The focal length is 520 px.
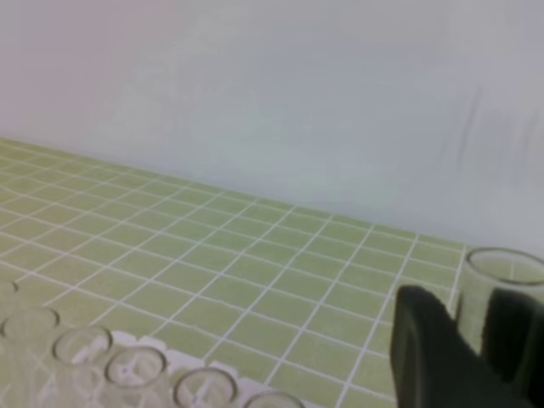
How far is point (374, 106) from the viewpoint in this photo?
534 mm

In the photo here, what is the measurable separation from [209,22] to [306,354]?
1.276 ft

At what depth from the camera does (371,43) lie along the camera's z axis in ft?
1.679

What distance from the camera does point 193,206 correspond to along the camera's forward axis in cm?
59.1

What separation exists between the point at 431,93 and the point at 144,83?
0.345 metres

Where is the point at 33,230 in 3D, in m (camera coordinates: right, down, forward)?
(-0.226, 0.012, 0.513)

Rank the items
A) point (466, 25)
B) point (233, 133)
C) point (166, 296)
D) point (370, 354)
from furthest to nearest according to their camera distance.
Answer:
point (233, 133)
point (466, 25)
point (166, 296)
point (370, 354)

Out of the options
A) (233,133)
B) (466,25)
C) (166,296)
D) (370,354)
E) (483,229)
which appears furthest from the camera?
(233,133)

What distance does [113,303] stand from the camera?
40.7 cm

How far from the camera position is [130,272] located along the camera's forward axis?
451 millimetres

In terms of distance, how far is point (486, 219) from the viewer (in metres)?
0.525

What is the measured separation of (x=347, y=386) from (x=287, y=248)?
193 mm

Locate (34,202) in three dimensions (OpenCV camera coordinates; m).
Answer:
(-0.252, -0.017, 0.575)

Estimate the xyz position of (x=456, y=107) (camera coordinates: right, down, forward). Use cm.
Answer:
(18.7, -10.6, 50.1)

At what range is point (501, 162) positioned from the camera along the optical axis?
0.502 m

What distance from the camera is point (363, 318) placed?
40.8 centimetres

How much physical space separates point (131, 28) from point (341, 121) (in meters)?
0.281

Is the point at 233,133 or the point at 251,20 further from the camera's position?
the point at 233,133

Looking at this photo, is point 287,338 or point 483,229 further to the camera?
point 483,229

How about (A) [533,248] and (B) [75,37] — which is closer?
(A) [533,248]

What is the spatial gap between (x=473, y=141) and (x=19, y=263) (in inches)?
17.13

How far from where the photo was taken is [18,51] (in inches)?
28.33

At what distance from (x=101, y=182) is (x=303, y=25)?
1.003ft
